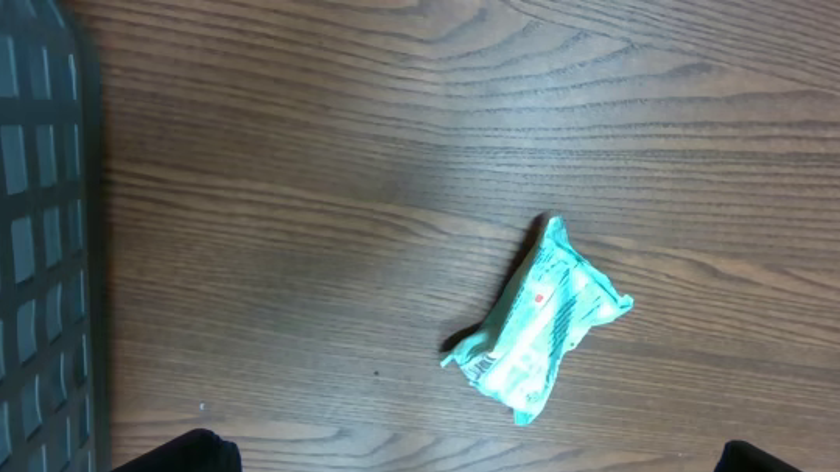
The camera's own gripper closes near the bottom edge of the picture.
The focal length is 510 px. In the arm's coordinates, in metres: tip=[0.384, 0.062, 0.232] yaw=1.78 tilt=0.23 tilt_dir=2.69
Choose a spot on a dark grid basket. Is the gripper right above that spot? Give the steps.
Dark grid basket: at (42, 443)
Going straight down, the gripper lands at: (419, 234)
Offset right in the picture: about -0.183 m
Offset up in the picture: about -0.080 m
Picture right, in the arm's axes = (cos(yaw), sin(yaw)) = (cos(1.78), sin(1.78)) = (-0.208, 0.978)
Picture up, in the arm's axes = (-sin(yaw), cos(yaw)) = (-0.978, -0.208)
Move = offset right * picture right + offset up * picture up = -0.183 * (-0.208, 0.978) + (-0.080) * (-0.978, -0.208) = (0.116, -0.162) m
Goal = tip + move = (0.384, 0.062) + (0.116, -0.162) = (0.500, -0.100) m
Distance to move = sqrt(0.116^2 + (-0.162)^2) = 0.199 m
Lined up (within 0.02 m)? 0.199 >= 0.02, so no
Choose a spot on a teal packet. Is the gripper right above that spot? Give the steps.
Teal packet: at (560, 298)
Going straight down, the gripper lands at: (419, 234)
Offset right in the picture: about 0.085 m
Offset up in the picture: about -0.035 m
Picture right, in the arm's axes = (cos(yaw), sin(yaw)) = (cos(1.78), sin(1.78)) = (-0.208, 0.978)
Picture up, in the arm's axes = (-sin(yaw), cos(yaw)) = (-0.978, -0.208)
Move = offset right * picture right + offset up * picture up = 0.085 * (-0.208, 0.978) + (-0.035) * (-0.978, -0.208) = (0.017, 0.090) m
Goal = tip + move = (0.384, 0.062) + (0.017, 0.090) = (0.401, 0.152) m
Distance to move = sqrt(0.017^2 + 0.090^2) = 0.092 m
Lined up (within 0.02 m)? 0.092 >= 0.02, so no
